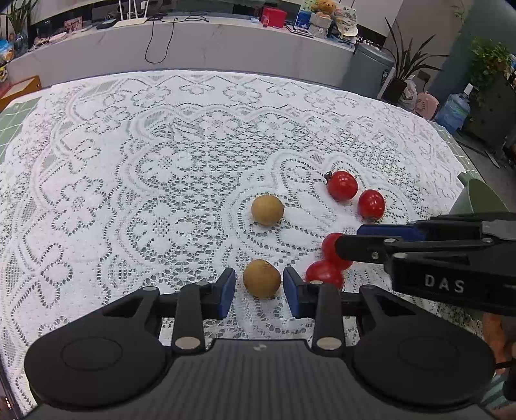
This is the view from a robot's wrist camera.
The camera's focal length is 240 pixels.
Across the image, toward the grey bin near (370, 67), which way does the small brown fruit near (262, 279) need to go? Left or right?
right
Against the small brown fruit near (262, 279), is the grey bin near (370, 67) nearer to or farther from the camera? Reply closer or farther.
farther
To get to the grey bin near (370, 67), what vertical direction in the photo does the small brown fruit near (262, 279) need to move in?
up
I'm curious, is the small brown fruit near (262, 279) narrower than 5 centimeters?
yes
